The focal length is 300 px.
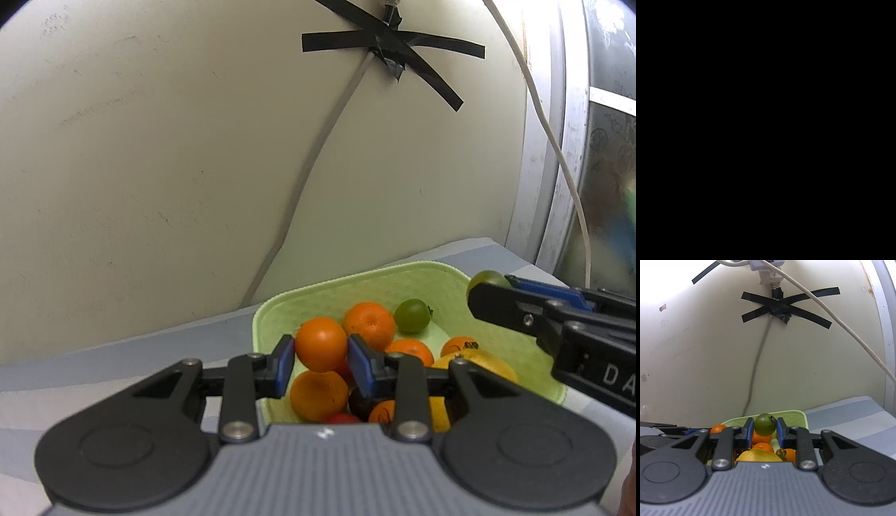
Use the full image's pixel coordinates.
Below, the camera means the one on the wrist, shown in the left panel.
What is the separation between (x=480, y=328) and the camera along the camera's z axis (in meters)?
0.209

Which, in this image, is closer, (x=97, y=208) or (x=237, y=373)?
(x=237, y=373)

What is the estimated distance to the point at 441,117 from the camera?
0.967 feet

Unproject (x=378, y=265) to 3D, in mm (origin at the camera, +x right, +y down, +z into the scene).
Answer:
(65, -6, 368)

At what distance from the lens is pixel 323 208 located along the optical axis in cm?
30.4

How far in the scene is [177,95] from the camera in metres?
0.198

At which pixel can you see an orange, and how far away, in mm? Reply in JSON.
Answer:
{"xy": [320, 350], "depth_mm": 134}

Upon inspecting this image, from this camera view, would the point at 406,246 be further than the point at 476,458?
Yes

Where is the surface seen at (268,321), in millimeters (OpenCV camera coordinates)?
(-43, 38, 218)

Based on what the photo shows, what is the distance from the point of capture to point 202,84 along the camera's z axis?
0.661 feet

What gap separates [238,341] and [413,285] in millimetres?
172

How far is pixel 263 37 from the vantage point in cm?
19.7

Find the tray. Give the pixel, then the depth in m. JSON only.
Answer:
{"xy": [397, 278], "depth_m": 0.256}

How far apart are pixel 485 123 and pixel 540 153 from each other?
0.119 metres

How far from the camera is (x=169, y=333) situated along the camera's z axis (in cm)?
28.5

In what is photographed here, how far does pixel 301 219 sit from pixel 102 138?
21.7 centimetres

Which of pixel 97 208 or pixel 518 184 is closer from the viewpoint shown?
pixel 97 208

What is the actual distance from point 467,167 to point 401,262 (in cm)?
15.7

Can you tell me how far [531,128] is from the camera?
0.335 m
